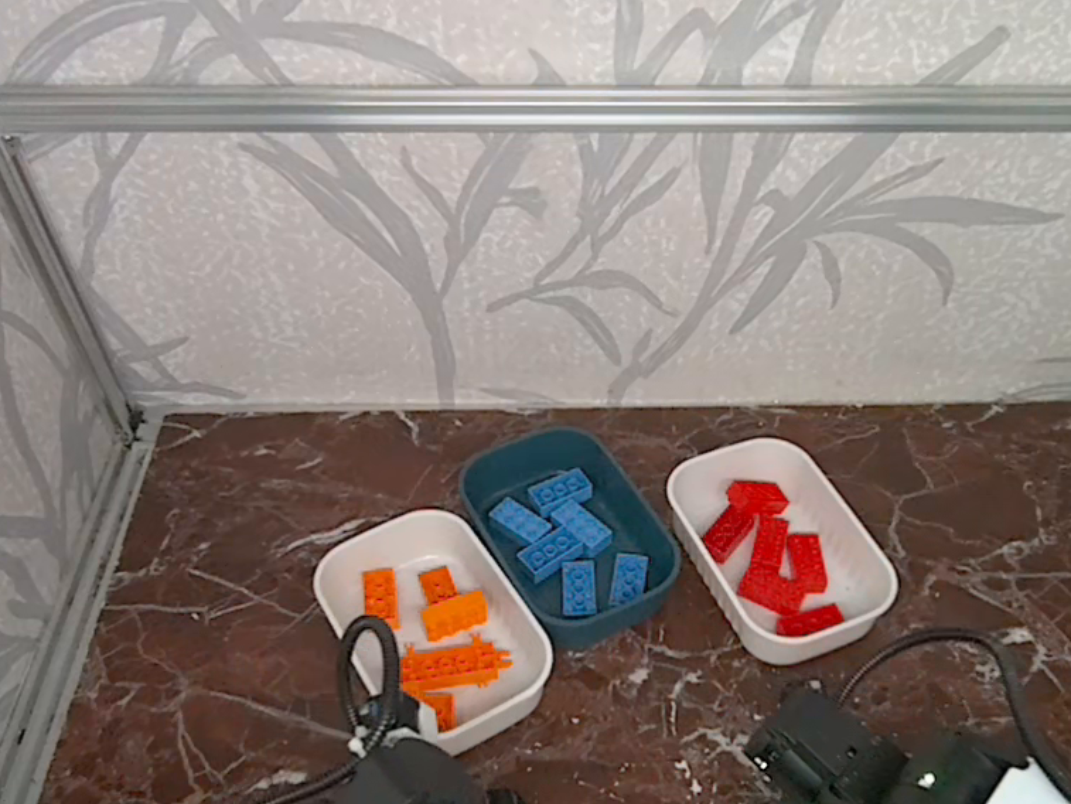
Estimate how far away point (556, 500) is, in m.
1.12
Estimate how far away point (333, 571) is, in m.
1.02
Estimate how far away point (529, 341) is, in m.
1.20
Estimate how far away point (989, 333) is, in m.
1.20
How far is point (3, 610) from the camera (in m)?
1.04
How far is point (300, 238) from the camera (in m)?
1.09
